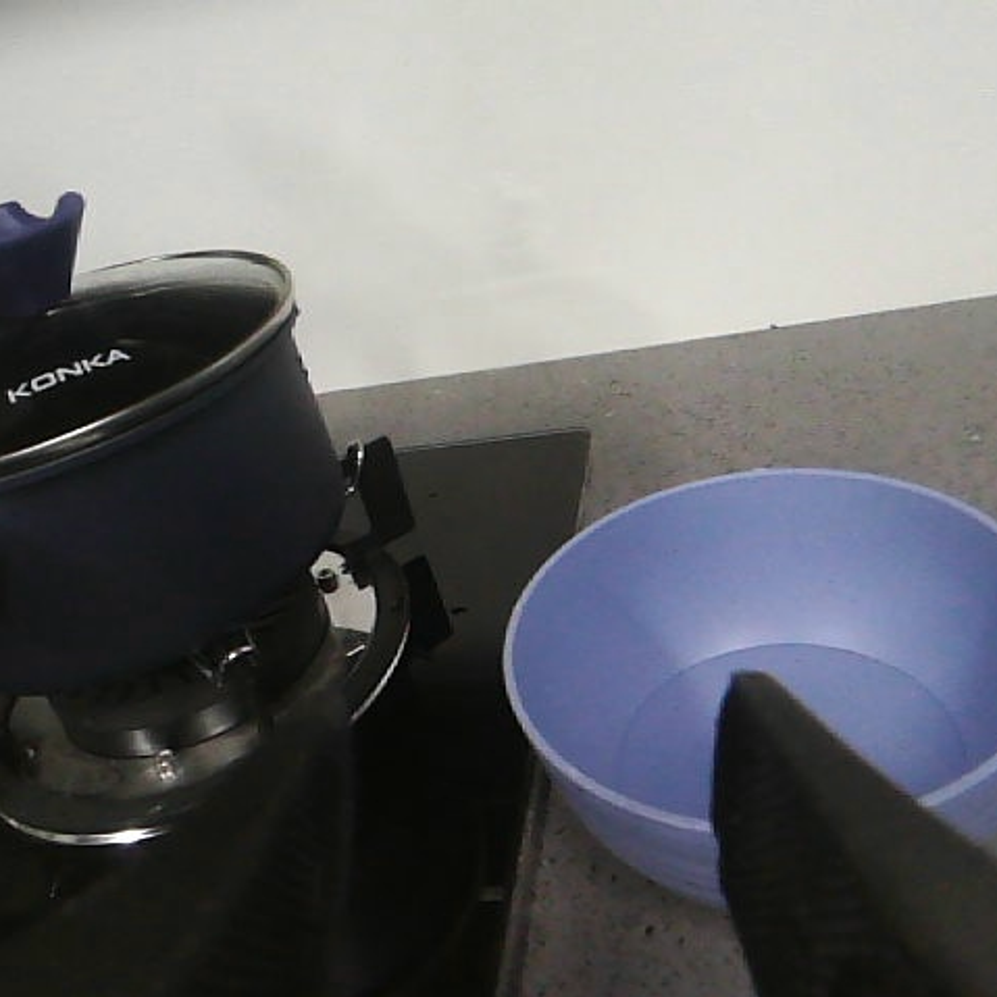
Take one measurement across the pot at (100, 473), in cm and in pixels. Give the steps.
Physical span ≈ 13.3 cm
Edges: (38, 314), (132, 672)
Span in the image = √((132 − 38)² + (672 − 314)²) = 370 px
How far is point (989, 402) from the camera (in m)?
0.490
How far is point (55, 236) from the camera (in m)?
0.349
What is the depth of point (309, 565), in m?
0.368
